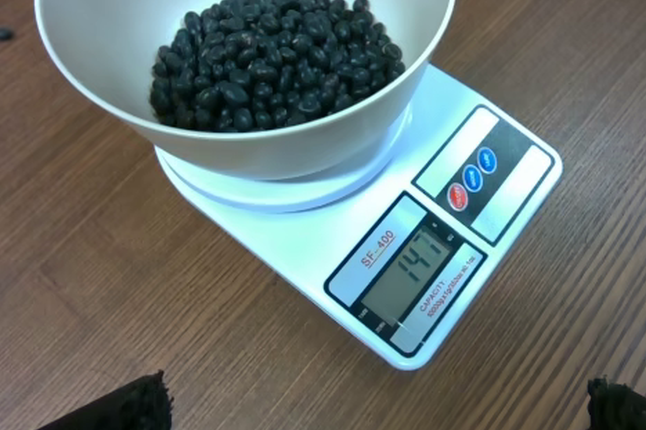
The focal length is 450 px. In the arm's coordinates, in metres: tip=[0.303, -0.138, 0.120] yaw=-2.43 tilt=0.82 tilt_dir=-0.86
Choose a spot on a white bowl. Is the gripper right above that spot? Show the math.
White bowl: pixel (105, 31)
Going straight down, the gripper lands at: (386, 411)
Error right in the image ≈ -0.131 m
Error up in the image ≈ 0.163 m
Image right, in the arm's axes = (cos(yaw), sin(yaw)) = (cos(-2.43), sin(-2.43)) = (-0.757, -0.653)
Image up, in the arm's axes = (-sin(yaw), cos(yaw)) = (0.653, -0.757)
Move = error right × image right + error up × image up = -0.131 × (-0.757, -0.653) + 0.163 × (0.653, -0.757) = (0.206, -0.038) m
New position = tip + move = (0.303, -0.138) + (0.206, -0.038) = (0.509, -0.176) m
Length of the move = √(0.206² + (-0.038)²) = 0.209 m
Lined up (within 0.02 m)? 0.209 ≥ 0.02, so no
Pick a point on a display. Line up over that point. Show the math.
Display: pixel (410, 271)
Going straight down, the gripper lands at: (386, 411)
Error right in the image ≈ 0.011 m
Error up in the image ≈ 0.067 m
Image right, in the arm's axes = (cos(yaw), sin(yaw)) = (cos(-2.43), sin(-2.43)) = (-0.757, -0.653)
Image up, in the arm's axes = (-sin(yaw), cos(yaw)) = (0.653, -0.757)
Move = error right × image right + error up × image up = 0.011 × (-0.757, -0.653) + 0.067 × (0.653, -0.757) = (0.035, -0.058) m
New position = tip + move = (0.303, -0.138) + (0.035, -0.058) = (0.338, -0.196) m
Length of the move = √(0.035² + (-0.058)²) = 0.068 m
Lined up before moving (within 0.02 m)? 0.068 ≥ 0.02, so no
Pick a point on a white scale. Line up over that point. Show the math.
White scale: pixel (385, 234)
Going straight down, the gripper lands at: (386, 411)
Error right in the image ≈ -0.001 m
Error up in the image ≈ 0.086 m
Image right, in the arm's axes = (cos(yaw), sin(yaw)) = (cos(-2.43), sin(-2.43)) = (-0.757, -0.653)
Image up, in the arm's axes = (-sin(yaw), cos(yaw)) = (0.653, -0.757)
Move = error right × image right + error up × image up = -0.001 × (-0.757, -0.653) + 0.086 × (0.653, -0.757) = (0.057, -0.064) m
New position = tip + move = (0.303, -0.138) + (0.057, -0.064) = (0.360, -0.202) m
Length of the move = √(0.057² + (-0.064)²) = 0.086 m
Lined up before moving (within 0.02 m)? 0.086 ≥ 0.02, so no
